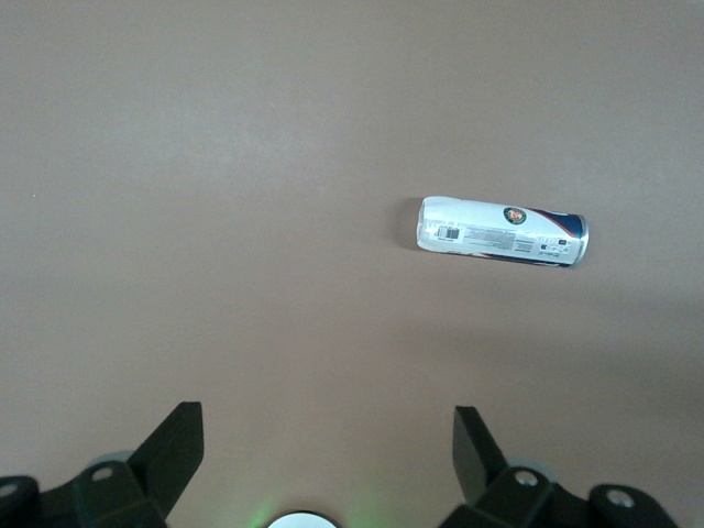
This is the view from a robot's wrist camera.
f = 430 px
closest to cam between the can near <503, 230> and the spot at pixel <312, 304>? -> the can near <503, 230>
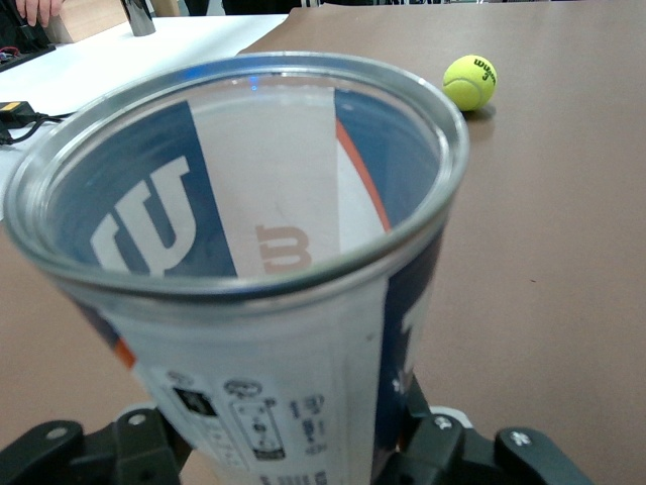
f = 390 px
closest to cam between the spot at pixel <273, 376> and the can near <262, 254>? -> the spot at pixel <273, 376>
